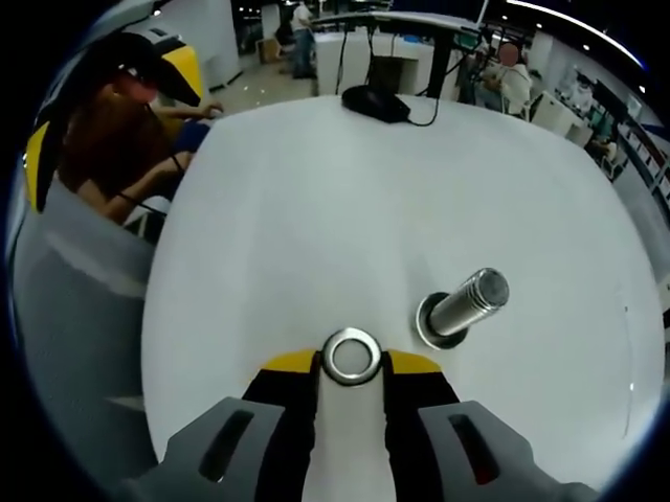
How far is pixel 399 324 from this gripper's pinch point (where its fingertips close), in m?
0.037

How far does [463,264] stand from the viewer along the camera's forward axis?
0.153 m

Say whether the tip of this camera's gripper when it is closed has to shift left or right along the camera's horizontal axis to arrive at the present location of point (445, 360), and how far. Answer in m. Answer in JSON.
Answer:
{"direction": "right", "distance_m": 0.061}

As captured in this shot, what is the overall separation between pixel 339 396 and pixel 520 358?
0.443 ft

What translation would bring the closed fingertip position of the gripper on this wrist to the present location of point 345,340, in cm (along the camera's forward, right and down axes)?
(0.2, -0.2, -1.0)

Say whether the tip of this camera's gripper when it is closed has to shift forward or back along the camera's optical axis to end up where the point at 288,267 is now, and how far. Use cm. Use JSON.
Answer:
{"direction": "forward", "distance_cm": 3.0}

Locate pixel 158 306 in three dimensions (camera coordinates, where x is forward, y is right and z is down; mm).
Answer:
(137, -157, 44)

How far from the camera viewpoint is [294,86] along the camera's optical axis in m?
2.409

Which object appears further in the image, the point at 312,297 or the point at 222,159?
the point at 222,159

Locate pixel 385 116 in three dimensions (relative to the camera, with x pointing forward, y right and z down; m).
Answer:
(0.256, 0.058, -0.189)

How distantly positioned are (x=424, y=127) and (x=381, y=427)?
337 millimetres

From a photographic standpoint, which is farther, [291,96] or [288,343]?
[291,96]

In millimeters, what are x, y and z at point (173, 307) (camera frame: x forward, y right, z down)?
(138, -137, 43)

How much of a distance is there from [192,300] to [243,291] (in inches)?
1.86

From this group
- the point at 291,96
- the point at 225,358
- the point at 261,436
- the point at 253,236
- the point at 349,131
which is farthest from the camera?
the point at 291,96

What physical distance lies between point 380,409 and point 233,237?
0.166m

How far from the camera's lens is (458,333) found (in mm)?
116

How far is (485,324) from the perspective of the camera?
129 millimetres

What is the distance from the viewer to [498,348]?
119 millimetres

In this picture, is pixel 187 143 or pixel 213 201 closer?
pixel 213 201

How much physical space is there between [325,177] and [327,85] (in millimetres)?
1895

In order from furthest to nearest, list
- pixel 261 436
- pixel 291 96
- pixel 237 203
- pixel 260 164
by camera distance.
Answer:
pixel 291 96, pixel 260 164, pixel 237 203, pixel 261 436

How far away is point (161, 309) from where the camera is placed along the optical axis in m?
0.136

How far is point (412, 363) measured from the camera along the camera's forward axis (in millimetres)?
88

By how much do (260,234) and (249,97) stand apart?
329.3cm

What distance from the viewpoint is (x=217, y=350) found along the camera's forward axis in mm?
124

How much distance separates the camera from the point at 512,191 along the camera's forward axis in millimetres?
198
